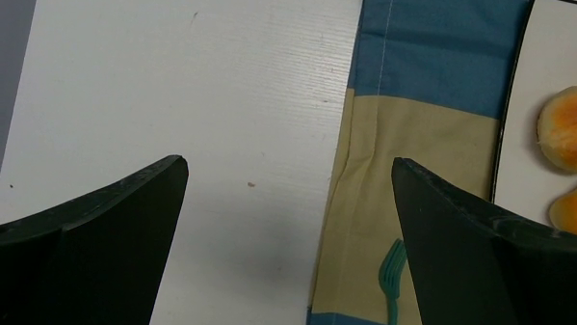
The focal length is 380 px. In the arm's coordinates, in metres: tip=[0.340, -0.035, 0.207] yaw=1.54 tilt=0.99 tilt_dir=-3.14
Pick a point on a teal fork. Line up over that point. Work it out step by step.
Teal fork: pixel (390, 271)
Where the gripper would land: (307, 163)
Gap right in the picture ≈ 0.073 m
Gap up in the picture ≈ -0.094 m
Picture right, in the arm's axes = (cos(yaw), sin(yaw)) = (cos(1.54), sin(1.54)) = (0.031, 1.000)
Picture up, in the arm's axes = (-sin(yaw), cos(yaw)) = (-1.000, 0.031)
Move = gap right × picture right + gap up × picture up = 0.073 × (0.031, 1.000) + (-0.094) × (-1.000, 0.031) = (0.096, 0.070) m
Target = tip + move = (0.340, -0.035) + (0.096, 0.070) = (0.436, 0.035) m
Distance to move = √(0.096² + 0.070²) = 0.119 m
Lined up before the move (within 0.02 m)? 0.119 ≥ 0.02, so no
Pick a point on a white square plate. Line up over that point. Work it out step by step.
White square plate: pixel (568, 35)
Where the gripper would land: (307, 163)
Gap right in the picture ≈ 0.219 m
Gap up in the picture ≈ 0.107 m
Picture right, in the arm's axes = (cos(yaw), sin(yaw)) = (cos(1.54), sin(1.54)) = (0.031, 1.000)
Picture up, in the arm's axes = (-sin(yaw), cos(yaw)) = (-1.000, 0.031)
Move = gap right × picture right + gap up × picture up = 0.219 × (0.031, 1.000) + 0.107 × (-1.000, 0.031) = (-0.100, 0.222) m
Target = tip + move = (0.340, -0.035) + (-0.100, 0.222) = (0.240, 0.187) m
Distance to move = √((-0.100)² + 0.222²) = 0.243 m
Lined up before the move (within 0.02 m)? 0.243 ≥ 0.02, so no
